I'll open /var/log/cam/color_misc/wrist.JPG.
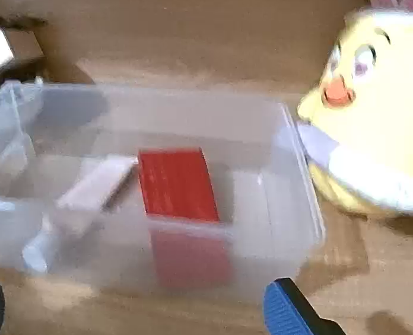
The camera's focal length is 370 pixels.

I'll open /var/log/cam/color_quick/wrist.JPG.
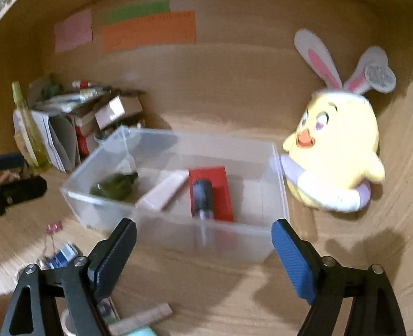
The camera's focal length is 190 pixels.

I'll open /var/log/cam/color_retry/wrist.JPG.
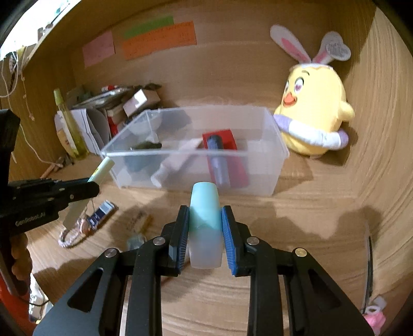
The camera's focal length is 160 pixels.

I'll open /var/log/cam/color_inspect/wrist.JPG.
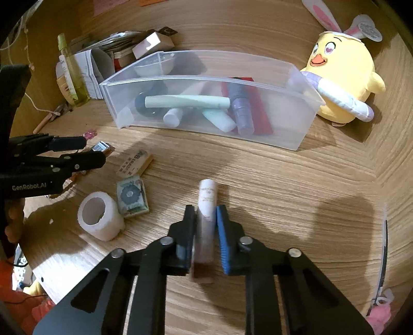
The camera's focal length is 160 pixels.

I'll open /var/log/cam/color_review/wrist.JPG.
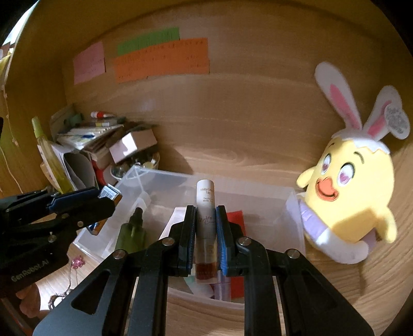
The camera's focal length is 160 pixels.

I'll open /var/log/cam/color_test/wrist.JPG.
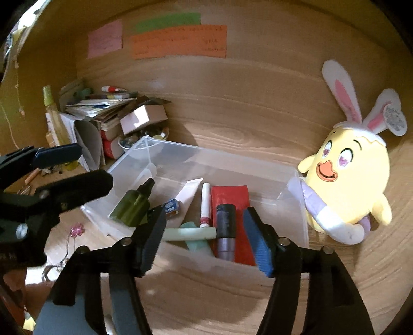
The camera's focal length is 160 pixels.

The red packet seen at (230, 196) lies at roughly 9.2 inches from the camera.
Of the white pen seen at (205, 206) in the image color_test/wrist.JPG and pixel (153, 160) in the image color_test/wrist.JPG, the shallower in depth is the white pen seen at (205, 206) in the image color_test/wrist.JPG.
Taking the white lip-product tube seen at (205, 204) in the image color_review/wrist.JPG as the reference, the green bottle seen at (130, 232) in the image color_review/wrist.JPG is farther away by 3.1 inches.
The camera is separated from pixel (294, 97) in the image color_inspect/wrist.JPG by 4.6 inches.
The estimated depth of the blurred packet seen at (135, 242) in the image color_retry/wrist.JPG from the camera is 6.3 inches.
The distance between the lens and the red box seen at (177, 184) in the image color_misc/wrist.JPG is 11.4 inches.
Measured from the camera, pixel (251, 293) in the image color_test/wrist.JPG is 5.8 inches away.
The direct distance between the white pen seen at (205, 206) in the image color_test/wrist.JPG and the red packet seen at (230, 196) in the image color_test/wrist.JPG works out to 1.6 inches.
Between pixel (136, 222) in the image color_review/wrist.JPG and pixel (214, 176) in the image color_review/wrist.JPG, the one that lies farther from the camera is pixel (214, 176) in the image color_review/wrist.JPG.
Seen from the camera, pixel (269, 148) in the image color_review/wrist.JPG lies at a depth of 10.5 inches.
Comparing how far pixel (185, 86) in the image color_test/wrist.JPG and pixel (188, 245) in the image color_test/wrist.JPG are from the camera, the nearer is pixel (188, 245) in the image color_test/wrist.JPG.
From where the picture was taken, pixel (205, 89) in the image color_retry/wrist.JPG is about 13.9 inches away.
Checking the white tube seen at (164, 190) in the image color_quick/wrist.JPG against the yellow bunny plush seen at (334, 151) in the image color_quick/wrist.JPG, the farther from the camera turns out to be the white tube.
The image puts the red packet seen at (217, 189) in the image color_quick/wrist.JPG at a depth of 10.6 inches.
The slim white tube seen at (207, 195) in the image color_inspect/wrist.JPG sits 4.9 inches from the camera.
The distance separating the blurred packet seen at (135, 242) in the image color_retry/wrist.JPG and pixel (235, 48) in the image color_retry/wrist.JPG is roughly 15.7 inches.
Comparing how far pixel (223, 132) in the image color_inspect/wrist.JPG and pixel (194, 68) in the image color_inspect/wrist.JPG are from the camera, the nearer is pixel (223, 132) in the image color_inspect/wrist.JPG.
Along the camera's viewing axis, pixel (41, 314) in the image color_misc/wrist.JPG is 8.1 inches out.
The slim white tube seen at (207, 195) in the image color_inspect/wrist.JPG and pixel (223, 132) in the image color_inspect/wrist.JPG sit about 3.5 inches from each other.
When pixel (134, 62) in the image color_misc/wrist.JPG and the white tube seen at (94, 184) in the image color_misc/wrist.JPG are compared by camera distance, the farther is pixel (134, 62) in the image color_misc/wrist.JPG.
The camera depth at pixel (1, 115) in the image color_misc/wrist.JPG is 11.3 inches.
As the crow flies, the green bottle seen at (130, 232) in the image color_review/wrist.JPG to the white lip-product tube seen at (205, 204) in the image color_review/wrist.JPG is 5.7 inches.
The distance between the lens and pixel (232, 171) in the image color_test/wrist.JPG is 9.8 inches.
